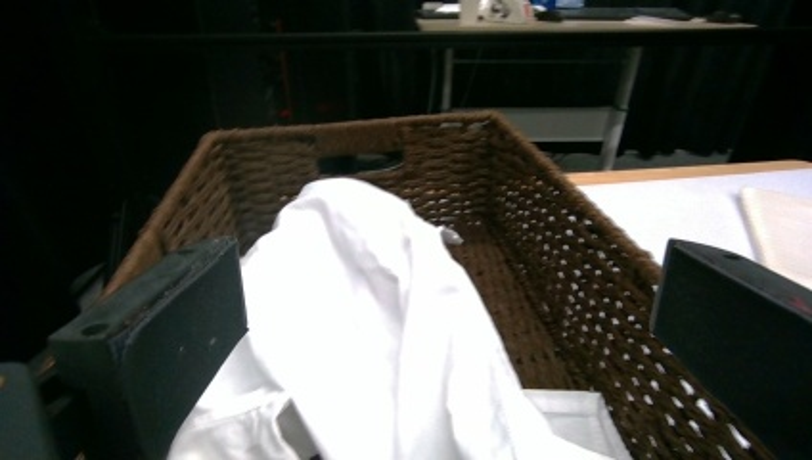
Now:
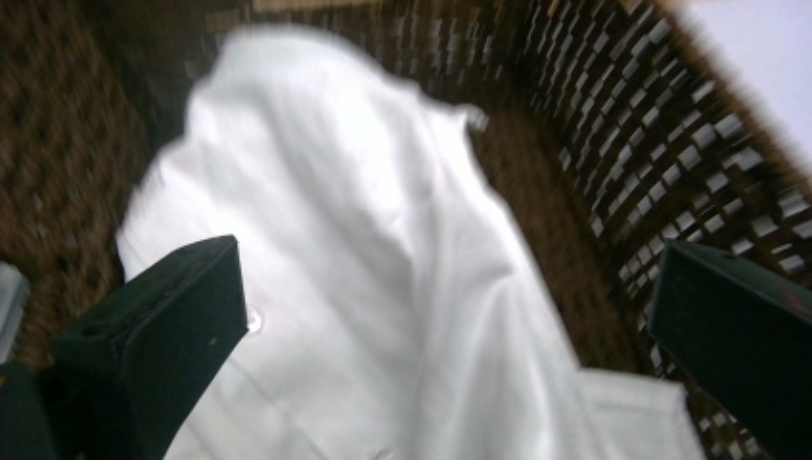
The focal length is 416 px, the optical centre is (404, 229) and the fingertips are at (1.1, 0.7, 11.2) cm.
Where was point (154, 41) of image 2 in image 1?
[261, 194]
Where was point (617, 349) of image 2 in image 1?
[563, 384]
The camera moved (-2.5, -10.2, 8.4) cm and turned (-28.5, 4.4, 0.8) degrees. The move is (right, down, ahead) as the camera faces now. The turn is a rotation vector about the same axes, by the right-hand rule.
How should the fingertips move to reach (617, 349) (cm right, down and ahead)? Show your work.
Same point in image 1: (563, 384)
Lens distortion: small
Without the rotation = (563, 384) rotated by (28.5, -4.4, -0.8) degrees = (520, 167)
Shift in y = 167 - 349 = -182 px
Pixels from centre = 167 - 229 = -62 px
Depth = (focal length × move down - pixels from centre × move ahead) / shift = (416 × (-10.2) - (-62) × 8.4) / (-182) = (-4243.2 - (-520.8)) / (-182) = -3722.4 / (-182) = 20.5 cm
Right of the camera = (x - centre x) × depth / focal length = (617 - 404) × 20.5 / 416 = 10.5 cm
Down from the camera = (y - centre y) × depth / focal length = (349 - 229) × 20.5 / 416 = 5.9 cm
Offset = (right, down, depth) - fingertips = (10.5, 5.9, 20.5) - (1.1, 0.7, 11.2) = (9.4, 5.2, 9.3) cm
Would closing now pinch that exact spot? no
